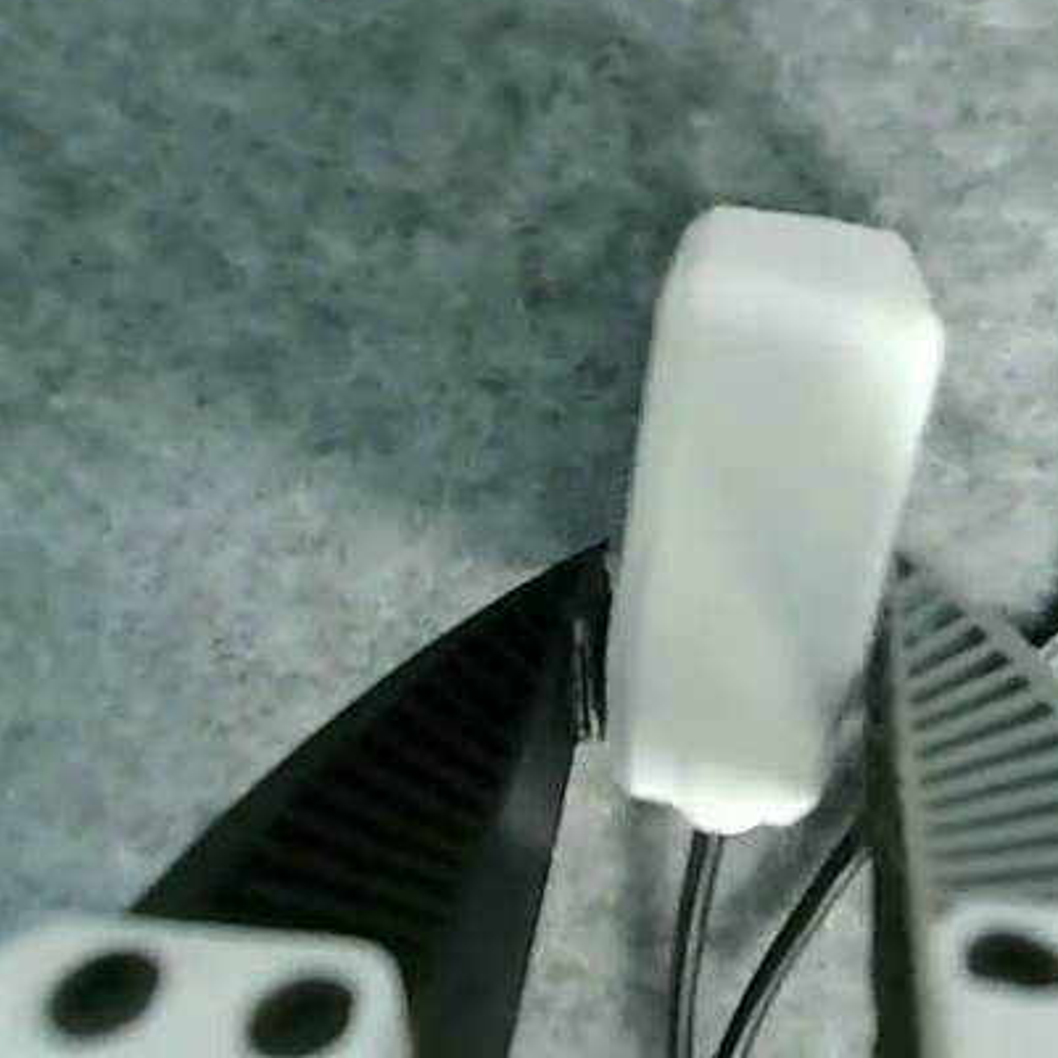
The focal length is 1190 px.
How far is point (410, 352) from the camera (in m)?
0.135
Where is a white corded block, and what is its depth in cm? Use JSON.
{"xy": [798, 333], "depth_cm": 10.4}
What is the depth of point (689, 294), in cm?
10.4
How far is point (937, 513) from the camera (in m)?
0.135
